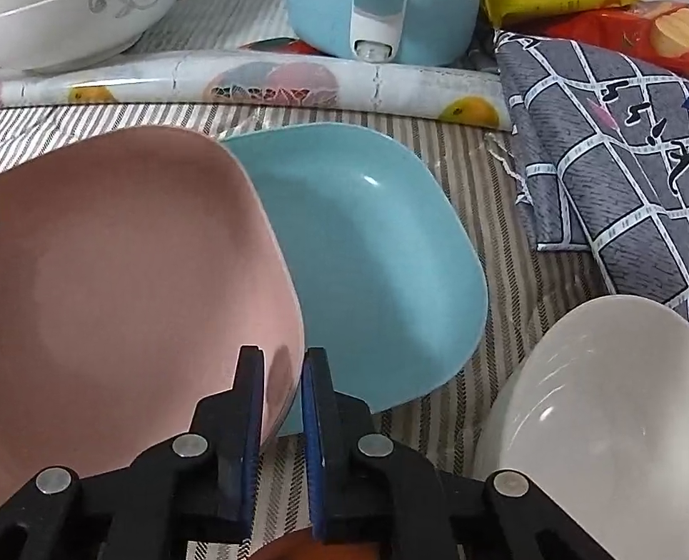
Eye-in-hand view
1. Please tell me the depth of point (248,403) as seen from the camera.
9.1 centimetres
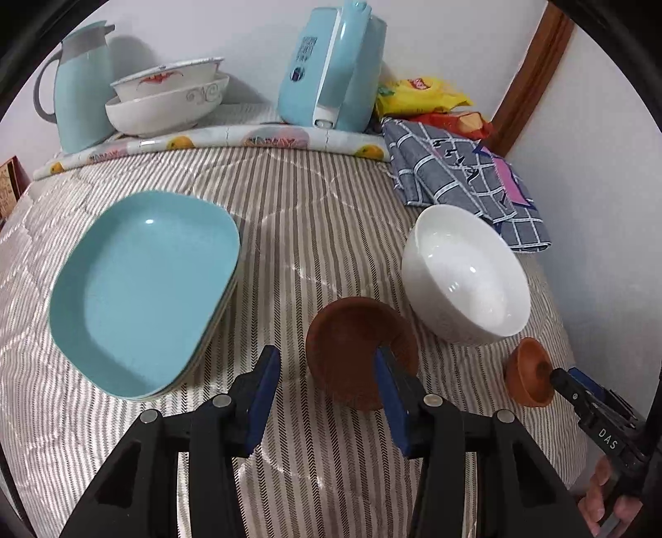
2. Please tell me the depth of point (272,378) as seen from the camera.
9.9 centimetres
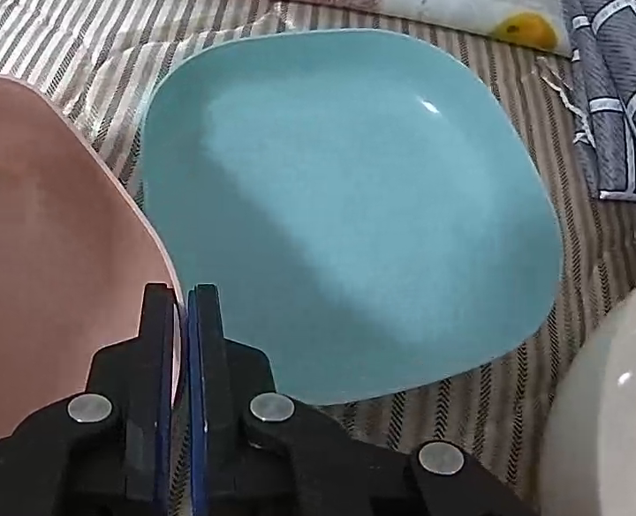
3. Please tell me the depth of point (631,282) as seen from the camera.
22.0 centimetres
